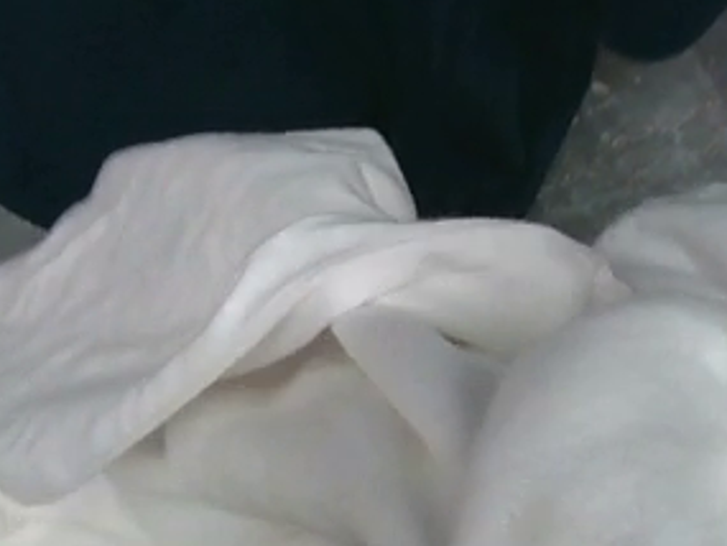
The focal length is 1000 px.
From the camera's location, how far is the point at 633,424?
0.125m

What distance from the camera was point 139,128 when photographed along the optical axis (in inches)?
17.36

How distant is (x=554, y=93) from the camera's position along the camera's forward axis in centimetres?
40.2

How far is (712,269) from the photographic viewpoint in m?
0.170

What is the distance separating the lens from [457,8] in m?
0.330

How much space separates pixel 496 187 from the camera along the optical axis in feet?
1.381

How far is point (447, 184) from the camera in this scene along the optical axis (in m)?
0.421

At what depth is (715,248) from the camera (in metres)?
0.173

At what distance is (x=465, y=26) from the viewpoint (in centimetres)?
33.4

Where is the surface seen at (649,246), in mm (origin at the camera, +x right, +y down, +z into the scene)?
(53, -5, 181)

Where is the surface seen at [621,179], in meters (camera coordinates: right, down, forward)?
(0.126, -0.045, 0.484)

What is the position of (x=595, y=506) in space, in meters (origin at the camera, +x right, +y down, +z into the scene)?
(0.027, 0.027, 0.113)
